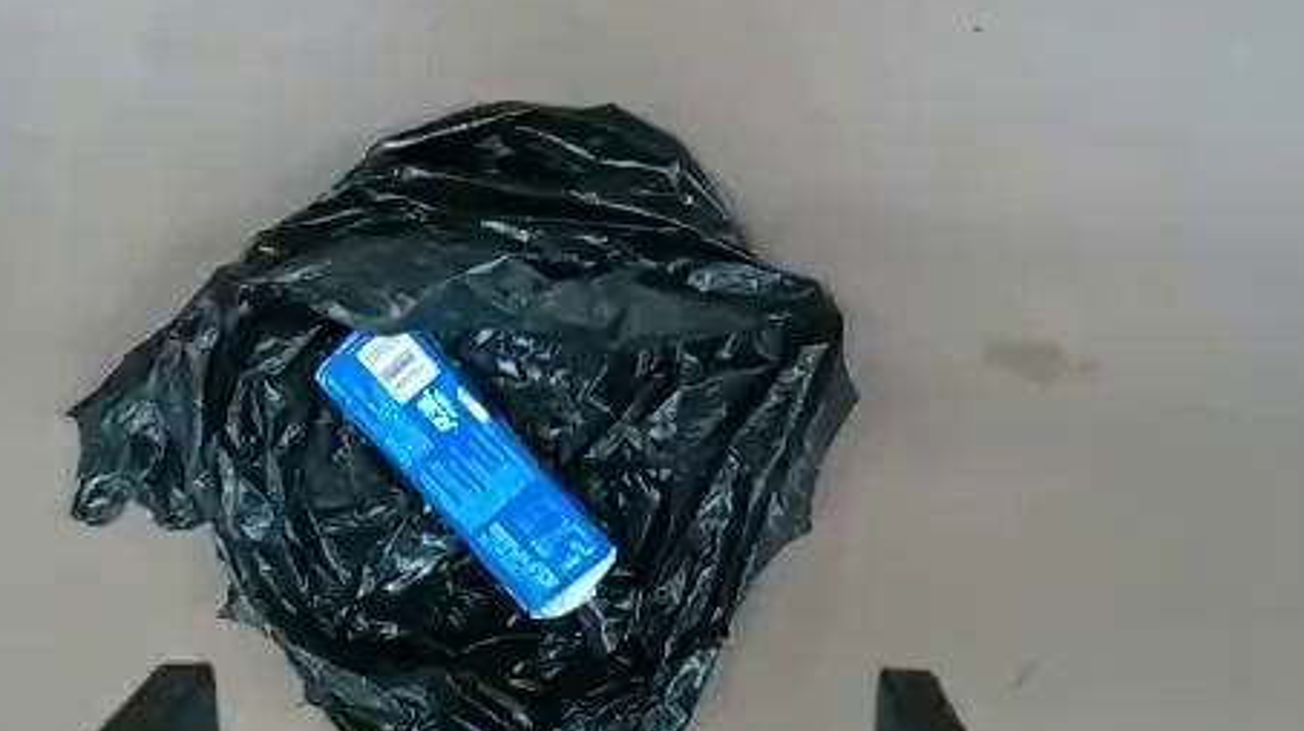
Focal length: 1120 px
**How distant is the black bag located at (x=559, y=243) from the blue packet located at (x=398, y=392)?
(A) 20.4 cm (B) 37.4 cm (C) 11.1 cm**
(C) 11.1 cm

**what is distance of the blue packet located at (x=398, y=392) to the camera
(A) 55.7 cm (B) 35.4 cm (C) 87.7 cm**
(A) 55.7 cm

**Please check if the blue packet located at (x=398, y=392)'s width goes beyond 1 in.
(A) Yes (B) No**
(A) Yes

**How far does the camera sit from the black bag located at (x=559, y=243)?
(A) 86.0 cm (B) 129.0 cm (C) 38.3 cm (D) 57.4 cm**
(D) 57.4 cm

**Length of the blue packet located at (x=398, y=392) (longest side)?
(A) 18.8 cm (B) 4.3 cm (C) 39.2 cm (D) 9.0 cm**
(A) 18.8 cm

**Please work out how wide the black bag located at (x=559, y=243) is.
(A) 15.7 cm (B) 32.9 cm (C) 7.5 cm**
(B) 32.9 cm

